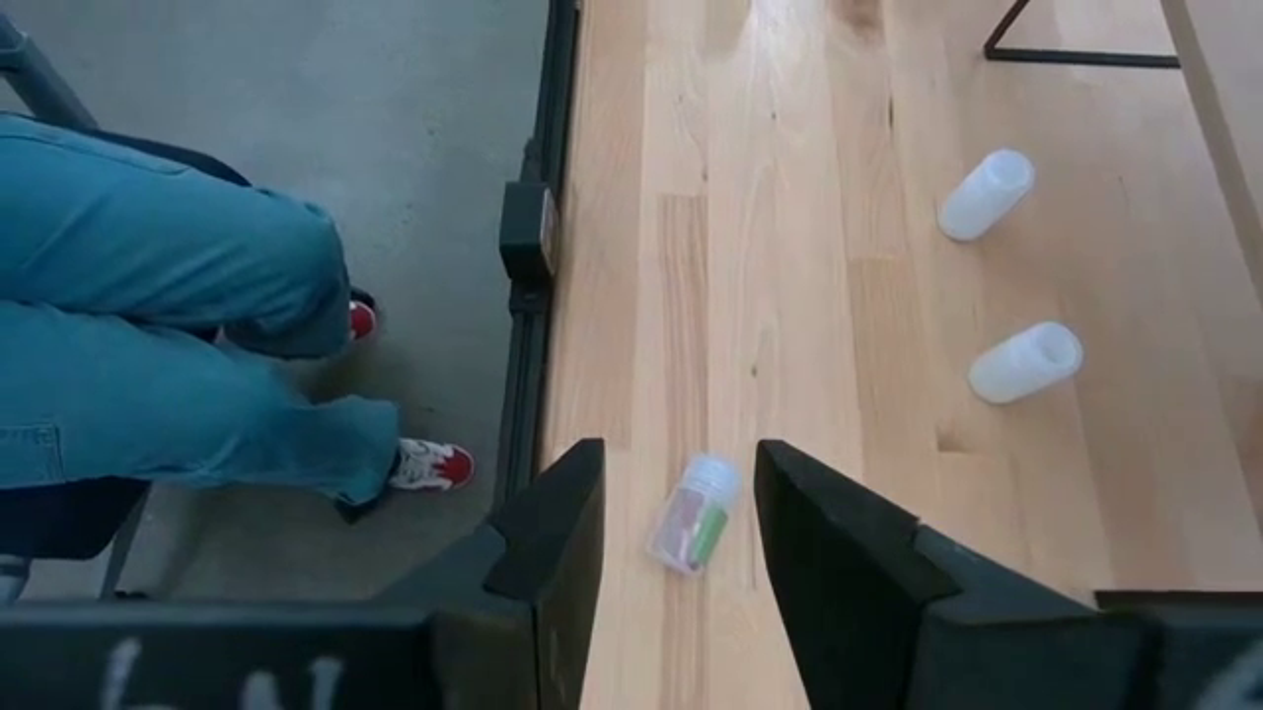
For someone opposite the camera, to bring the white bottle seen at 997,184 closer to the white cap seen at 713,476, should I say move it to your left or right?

right

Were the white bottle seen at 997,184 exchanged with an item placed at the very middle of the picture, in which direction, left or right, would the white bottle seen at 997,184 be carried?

left

